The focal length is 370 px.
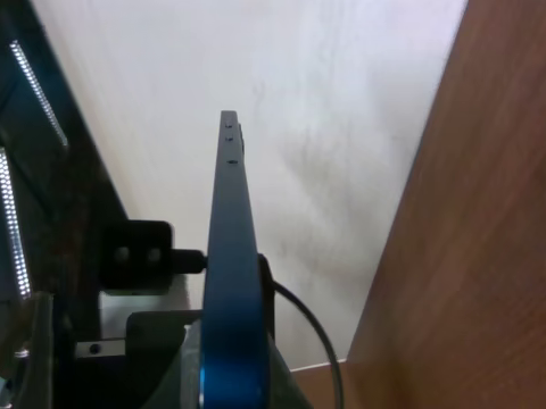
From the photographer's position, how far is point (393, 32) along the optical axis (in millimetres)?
366

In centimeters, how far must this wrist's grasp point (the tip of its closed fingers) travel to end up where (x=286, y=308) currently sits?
66.3

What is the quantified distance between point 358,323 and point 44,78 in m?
0.75

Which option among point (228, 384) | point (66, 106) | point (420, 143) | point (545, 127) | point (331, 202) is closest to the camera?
point (228, 384)

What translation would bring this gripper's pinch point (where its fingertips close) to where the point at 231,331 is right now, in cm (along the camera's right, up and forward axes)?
(0.2, 1.2, -2.8)

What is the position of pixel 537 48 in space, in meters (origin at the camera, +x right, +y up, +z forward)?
(0.201, 0.120, 0.300)

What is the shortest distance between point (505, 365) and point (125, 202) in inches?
17.86

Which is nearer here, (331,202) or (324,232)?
(331,202)

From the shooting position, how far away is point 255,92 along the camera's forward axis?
0.38 meters

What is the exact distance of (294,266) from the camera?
0.63 m

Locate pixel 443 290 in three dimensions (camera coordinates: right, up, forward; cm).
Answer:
(21.1, -10.7, 48.2)

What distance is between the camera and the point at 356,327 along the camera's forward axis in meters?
0.85

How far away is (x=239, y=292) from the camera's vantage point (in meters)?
0.07

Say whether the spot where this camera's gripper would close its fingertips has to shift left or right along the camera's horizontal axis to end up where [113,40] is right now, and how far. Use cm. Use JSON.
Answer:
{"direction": "left", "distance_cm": 13.2}

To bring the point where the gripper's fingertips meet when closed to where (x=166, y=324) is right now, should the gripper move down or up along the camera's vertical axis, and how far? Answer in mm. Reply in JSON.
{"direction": "down", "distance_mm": 25}

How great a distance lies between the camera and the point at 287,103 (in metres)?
0.40

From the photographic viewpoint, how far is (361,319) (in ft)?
2.67

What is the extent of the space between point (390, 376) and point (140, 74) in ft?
2.17

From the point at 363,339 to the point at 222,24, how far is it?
27.97 inches

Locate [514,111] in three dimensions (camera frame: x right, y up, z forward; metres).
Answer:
(0.204, 0.079, 0.331)

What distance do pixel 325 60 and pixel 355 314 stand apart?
585 millimetres

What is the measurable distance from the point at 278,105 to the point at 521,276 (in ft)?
0.92

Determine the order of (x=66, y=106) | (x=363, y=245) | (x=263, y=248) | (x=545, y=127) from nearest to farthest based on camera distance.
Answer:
(x=545, y=127), (x=66, y=106), (x=263, y=248), (x=363, y=245)

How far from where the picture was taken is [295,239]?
57.2 cm

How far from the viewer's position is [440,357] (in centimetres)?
51.4

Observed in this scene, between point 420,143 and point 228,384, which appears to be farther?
point 420,143

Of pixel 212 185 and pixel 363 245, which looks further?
pixel 363 245
